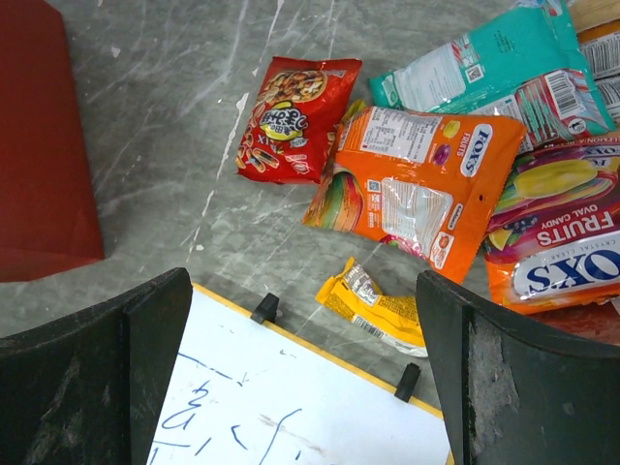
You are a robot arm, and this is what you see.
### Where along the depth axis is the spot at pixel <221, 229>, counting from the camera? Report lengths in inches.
16.1 in.

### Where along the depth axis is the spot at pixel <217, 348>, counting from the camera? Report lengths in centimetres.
35.1 cm.

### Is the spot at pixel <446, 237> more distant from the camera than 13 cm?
Yes.

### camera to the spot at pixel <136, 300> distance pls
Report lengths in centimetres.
10.7 cm.

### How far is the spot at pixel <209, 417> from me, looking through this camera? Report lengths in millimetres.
320 mm.

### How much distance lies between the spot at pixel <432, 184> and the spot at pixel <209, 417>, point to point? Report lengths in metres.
0.267 m.

